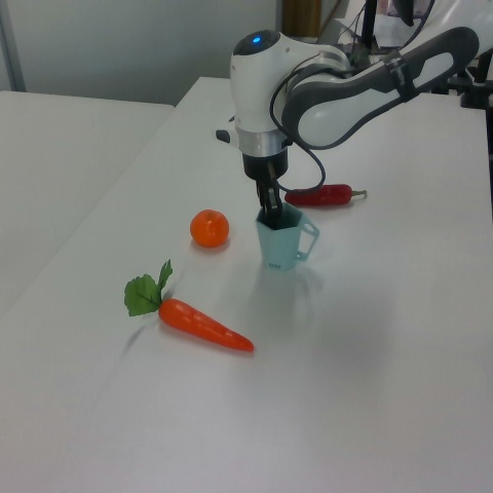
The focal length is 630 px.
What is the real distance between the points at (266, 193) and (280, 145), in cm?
9.3
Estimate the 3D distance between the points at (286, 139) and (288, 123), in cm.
11.3
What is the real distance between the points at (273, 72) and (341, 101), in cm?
12.2
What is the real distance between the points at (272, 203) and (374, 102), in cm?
26.4
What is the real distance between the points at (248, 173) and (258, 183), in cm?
5.5
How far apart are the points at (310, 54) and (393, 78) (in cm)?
13.9
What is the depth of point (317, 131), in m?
0.850
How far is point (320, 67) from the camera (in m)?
0.876
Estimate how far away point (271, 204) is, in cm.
104.2
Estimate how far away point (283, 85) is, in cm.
92.6
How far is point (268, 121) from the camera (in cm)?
95.4
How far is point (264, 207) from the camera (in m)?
1.094
